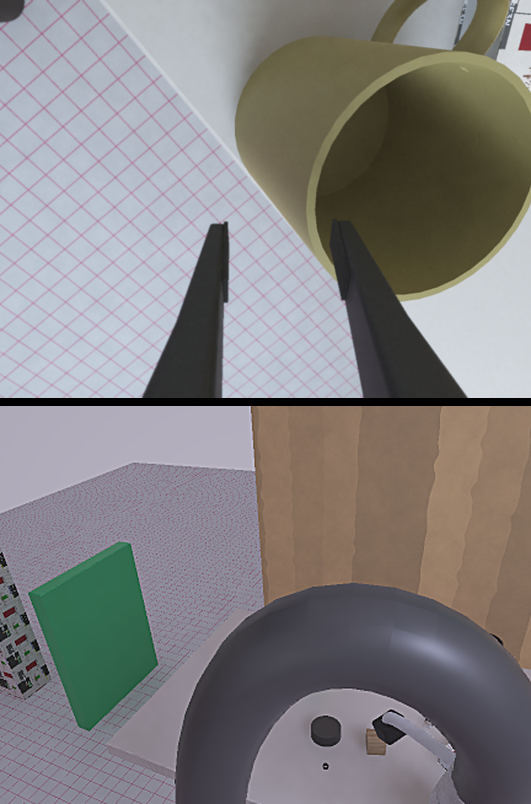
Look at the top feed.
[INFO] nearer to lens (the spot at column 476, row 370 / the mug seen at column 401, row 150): the mug seen at column 401, row 150
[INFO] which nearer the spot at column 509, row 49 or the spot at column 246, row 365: the spot at column 509, row 49
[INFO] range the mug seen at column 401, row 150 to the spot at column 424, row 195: 4 cm
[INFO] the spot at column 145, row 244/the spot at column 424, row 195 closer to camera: the spot at column 424, row 195
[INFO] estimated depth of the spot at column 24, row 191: 103 cm
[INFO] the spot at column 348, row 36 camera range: 23 cm
